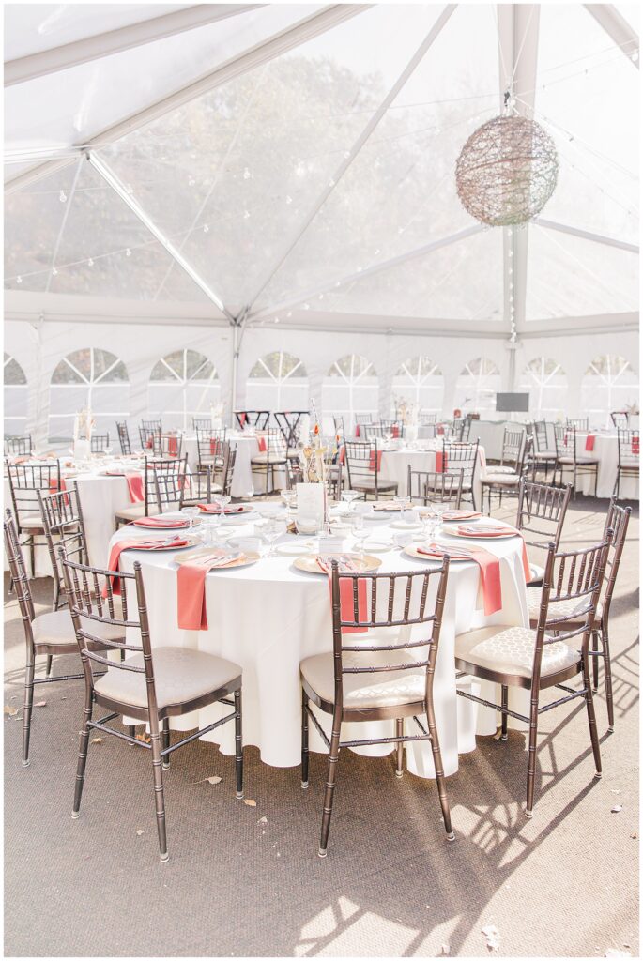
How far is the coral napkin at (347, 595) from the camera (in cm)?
276.4
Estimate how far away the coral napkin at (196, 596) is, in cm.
278.9
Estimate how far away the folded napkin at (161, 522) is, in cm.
369.7
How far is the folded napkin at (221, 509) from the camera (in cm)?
412.1
